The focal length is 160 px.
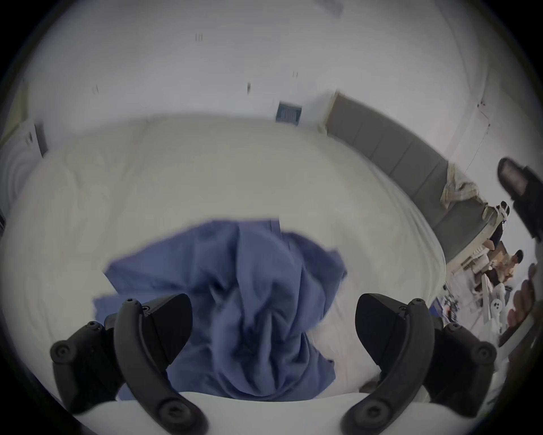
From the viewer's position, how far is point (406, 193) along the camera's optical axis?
0.554 metres

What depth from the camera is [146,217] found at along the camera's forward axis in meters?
0.252

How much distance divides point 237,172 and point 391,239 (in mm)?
498

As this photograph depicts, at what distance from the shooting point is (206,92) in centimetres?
68.9

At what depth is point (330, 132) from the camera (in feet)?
3.159

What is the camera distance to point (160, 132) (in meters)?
0.477

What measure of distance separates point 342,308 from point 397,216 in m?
0.456

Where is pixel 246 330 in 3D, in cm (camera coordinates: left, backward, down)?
(3.2, -16.7, 13.9)

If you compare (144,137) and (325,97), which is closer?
(144,137)

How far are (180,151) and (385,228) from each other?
2.245 ft

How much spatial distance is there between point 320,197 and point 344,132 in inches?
27.97

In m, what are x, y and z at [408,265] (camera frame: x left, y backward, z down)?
(-0.409, -0.355, 0.141)

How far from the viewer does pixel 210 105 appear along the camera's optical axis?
2.496 ft

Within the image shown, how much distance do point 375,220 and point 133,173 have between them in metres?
0.713

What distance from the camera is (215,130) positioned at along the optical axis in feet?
1.887

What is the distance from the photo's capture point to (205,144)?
0.479 metres

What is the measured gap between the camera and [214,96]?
0.727 m

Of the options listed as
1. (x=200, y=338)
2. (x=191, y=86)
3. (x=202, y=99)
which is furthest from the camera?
(x=202, y=99)

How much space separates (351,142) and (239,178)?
781mm

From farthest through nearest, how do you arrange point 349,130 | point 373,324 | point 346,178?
point 349,130 > point 346,178 > point 373,324

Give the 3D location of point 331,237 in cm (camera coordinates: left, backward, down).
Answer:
(-13.9, -35.5, 4.5)

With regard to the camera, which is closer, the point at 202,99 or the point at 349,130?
the point at 202,99

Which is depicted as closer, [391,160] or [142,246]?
[142,246]
